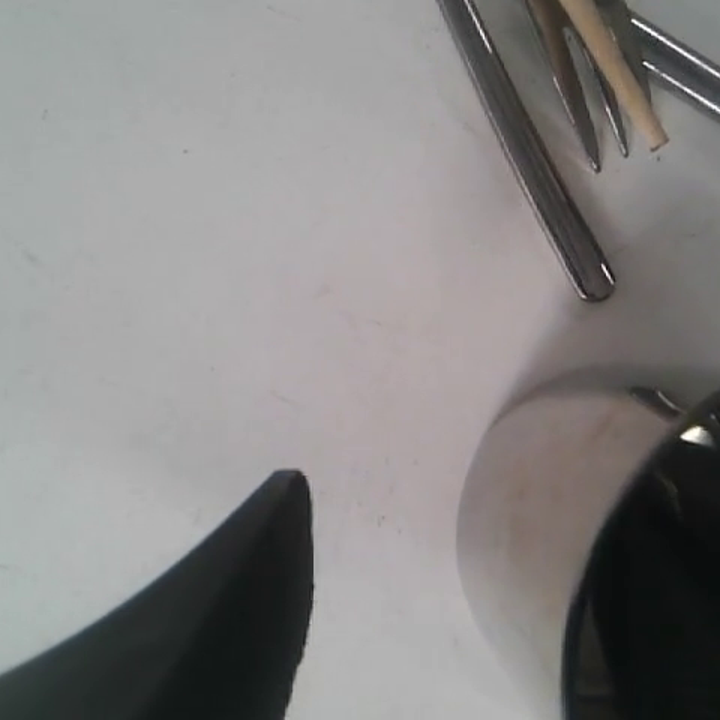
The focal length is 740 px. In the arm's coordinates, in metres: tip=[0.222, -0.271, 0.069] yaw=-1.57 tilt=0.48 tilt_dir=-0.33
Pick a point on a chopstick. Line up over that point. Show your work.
Chopstick: pixel (639, 108)
Going straight down, the gripper lands at: (415, 489)
Offset right in the image ≈ 0.045 m
Offset up in the image ≈ 0.083 m
Image right, in the arm's axes = (cos(yaw), sin(yaw)) = (cos(-1.57), sin(-1.57)) = (0.001, -1.000)
Image up, in the arm's axes = (-sin(yaw), cos(yaw)) = (1.000, 0.001)
Move = offset right × image right + offset up × image up = 0.045 × (0.001, -1.000) + 0.083 × (1.000, 0.001) = (0.083, -0.045) m
New position = tip + move = (0.222, -0.271) + (0.083, -0.045) = (0.305, -0.316) m
Distance to move = √(0.083² + (-0.045)²) = 0.094 m
Lined up to begin with (within 0.02 m)? 0.094 ≥ 0.02, so no
